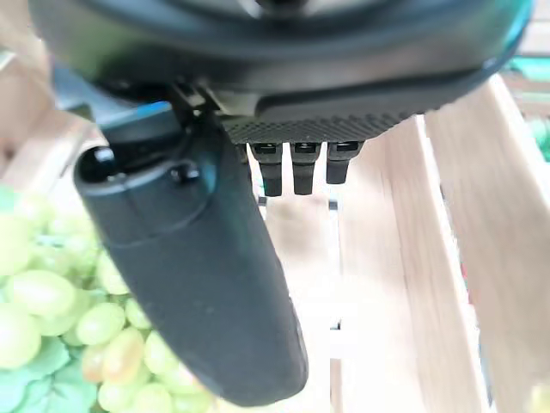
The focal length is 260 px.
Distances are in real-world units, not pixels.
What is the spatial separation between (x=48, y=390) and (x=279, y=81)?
0.20 m

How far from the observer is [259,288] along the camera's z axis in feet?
0.23

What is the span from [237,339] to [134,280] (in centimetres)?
3.3

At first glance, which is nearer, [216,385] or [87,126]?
[216,385]

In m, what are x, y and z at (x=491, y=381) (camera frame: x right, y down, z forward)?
(0.117, 0.089, 0.135)

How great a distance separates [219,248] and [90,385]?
0.15 meters

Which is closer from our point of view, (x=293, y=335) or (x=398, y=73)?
(x=398, y=73)

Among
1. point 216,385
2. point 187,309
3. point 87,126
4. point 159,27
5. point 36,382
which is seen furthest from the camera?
point 87,126

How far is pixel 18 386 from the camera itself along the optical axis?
135 millimetres

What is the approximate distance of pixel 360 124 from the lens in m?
0.07

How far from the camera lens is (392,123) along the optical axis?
66 mm

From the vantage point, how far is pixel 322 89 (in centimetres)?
5.0

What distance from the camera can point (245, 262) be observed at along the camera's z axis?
0.219 ft

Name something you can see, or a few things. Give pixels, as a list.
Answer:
- grapes (51,301)

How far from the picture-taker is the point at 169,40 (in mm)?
41

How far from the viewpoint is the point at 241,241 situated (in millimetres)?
65

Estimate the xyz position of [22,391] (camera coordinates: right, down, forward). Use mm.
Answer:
(-135, 95, 136)

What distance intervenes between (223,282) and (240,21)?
52 millimetres
